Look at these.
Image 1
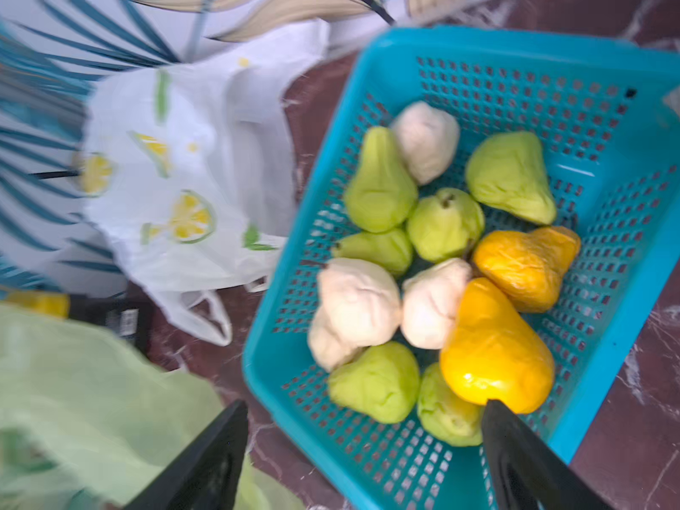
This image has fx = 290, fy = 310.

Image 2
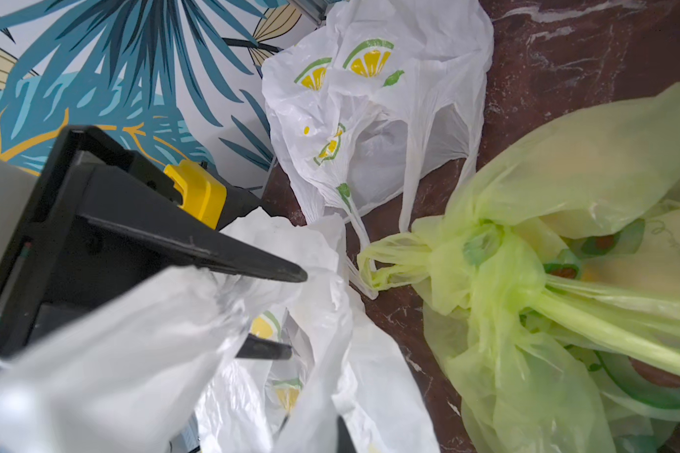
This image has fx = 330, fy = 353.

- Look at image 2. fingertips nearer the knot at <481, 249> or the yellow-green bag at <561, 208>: The knot
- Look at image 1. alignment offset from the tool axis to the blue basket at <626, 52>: Right by 6.5 inches; up by 4.4 inches
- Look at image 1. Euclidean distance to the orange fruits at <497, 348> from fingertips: 5.2 inches
